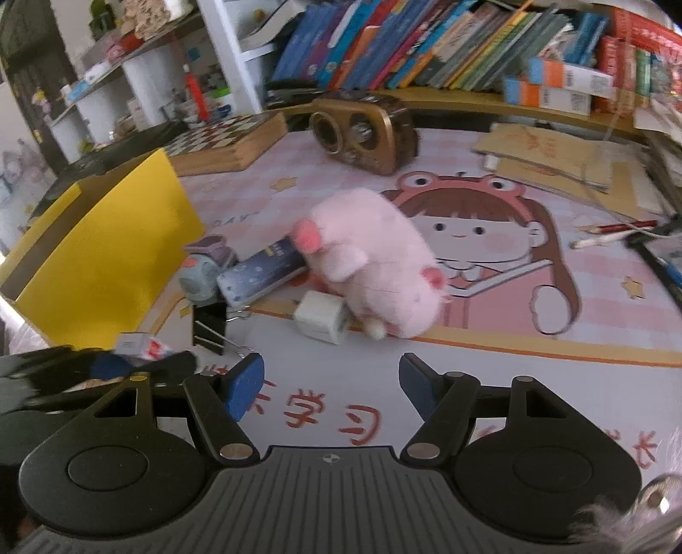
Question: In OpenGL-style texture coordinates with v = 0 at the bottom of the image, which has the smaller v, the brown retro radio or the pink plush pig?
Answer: the pink plush pig

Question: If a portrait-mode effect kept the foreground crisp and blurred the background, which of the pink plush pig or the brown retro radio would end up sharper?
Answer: the pink plush pig

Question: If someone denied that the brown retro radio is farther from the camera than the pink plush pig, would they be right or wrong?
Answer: wrong

